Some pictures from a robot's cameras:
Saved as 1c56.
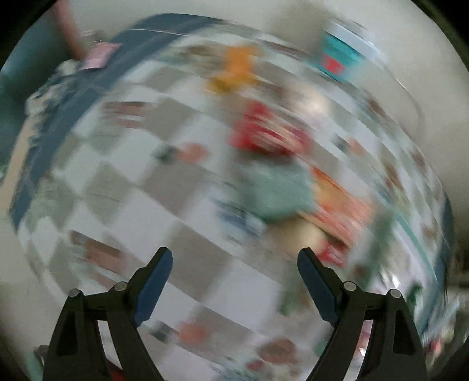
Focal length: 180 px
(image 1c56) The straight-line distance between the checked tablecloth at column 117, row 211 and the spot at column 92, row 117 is 17.6 cm.
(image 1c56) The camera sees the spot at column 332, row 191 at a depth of 17.6 cm.
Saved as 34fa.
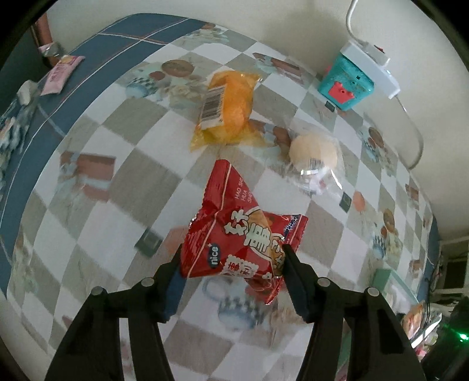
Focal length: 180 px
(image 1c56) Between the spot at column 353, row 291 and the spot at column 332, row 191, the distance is 13.6 cm.
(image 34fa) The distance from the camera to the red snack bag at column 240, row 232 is 9.4 cm.
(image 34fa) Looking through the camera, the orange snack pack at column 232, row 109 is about 15.6 cm away.
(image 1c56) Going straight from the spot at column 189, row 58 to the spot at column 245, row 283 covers 36.5 cm.
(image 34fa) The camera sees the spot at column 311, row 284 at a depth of 7.2 cm.
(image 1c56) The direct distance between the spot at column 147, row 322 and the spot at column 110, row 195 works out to 15.5 cm.
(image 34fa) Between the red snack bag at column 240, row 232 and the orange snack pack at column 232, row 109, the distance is 12.2 cm.
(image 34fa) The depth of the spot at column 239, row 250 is 9.1 cm.
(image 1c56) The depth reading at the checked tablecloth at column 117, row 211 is 17.8 cm.
